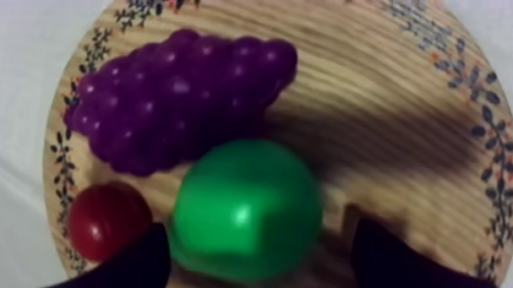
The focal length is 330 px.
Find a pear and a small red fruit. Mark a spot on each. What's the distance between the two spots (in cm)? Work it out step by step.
Pear: at (245, 210), depth ~ 12.5 cm
Small red fruit: at (107, 221), depth ~ 17.3 cm
Gap in the image plane ~ 8.3 cm
Depth gap = 17.3 - 12.5 = 4.8 cm
Total distance = sqrt(gap in the image plane**2 + depth gap**2) = sqrt(8.3**2 + 4.8**2) = 9.6 cm
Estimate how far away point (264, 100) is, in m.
0.155
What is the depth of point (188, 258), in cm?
14.8
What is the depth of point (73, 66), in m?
0.200
